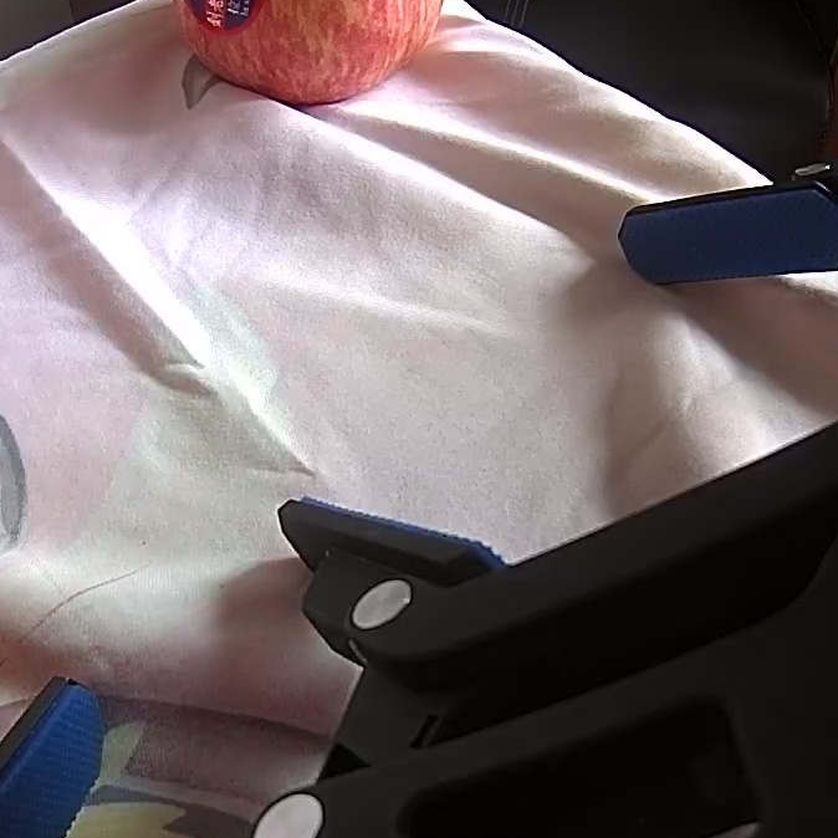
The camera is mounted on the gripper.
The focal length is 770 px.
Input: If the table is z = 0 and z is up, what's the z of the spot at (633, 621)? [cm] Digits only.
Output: 5.7
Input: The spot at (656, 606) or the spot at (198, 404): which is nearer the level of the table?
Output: spot at (198, 404)
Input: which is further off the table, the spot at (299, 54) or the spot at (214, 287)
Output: spot at (299, 54)
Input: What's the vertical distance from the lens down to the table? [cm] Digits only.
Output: 11.8
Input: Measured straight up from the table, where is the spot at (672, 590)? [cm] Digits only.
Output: 6.0
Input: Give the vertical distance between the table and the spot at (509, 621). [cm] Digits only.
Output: 5.4
